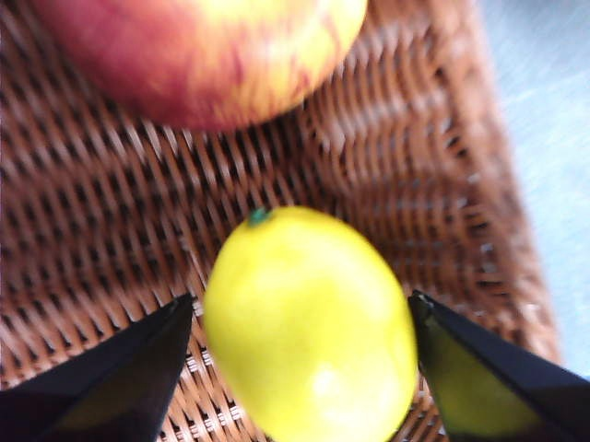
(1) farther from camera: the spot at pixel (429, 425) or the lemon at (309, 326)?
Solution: The spot at pixel (429, 425), by depth.
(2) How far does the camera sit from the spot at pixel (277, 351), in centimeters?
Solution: Estimated at 10.4 centimeters.
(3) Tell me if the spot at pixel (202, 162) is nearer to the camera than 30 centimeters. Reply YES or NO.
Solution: YES
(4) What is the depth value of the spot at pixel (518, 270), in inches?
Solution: Approximately 4.8 inches.
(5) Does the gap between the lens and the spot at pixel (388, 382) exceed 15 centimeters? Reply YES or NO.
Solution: NO
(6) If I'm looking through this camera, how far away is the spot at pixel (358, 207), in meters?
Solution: About 0.149 meters.
